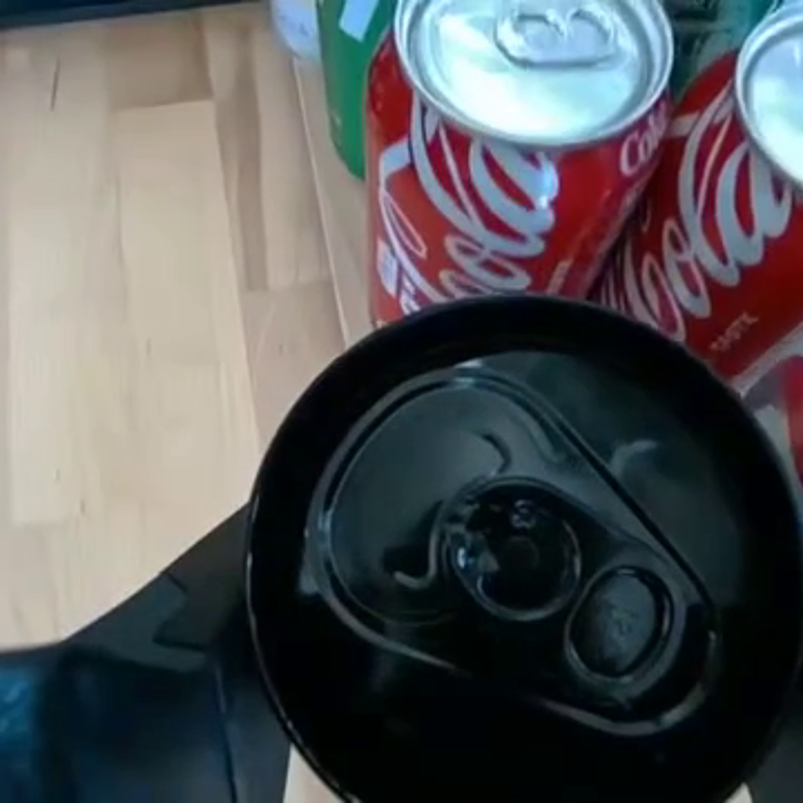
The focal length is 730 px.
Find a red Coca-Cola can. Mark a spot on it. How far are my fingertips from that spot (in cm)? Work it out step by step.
Where the fingertips would meet: at (489, 523), depth: about 10.9 cm
Red Coca-Cola can: at (516, 97), depth: about 13.9 cm
Forward = object depth - fingertip depth = 13.9 - 10.9 = 3.0 cm
Right of the fingertips: about 0.8 cm
Down from the fingertips: about -7.7 cm
Straight-line distance = sqrt(forward^2 + right^2 + down^2) = sqrt(3.0^2 + 0.8^2 + (-7.7)^2) = 8.3 cm
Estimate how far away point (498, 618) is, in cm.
7.5
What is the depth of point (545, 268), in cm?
16.1
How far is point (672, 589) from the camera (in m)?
0.07
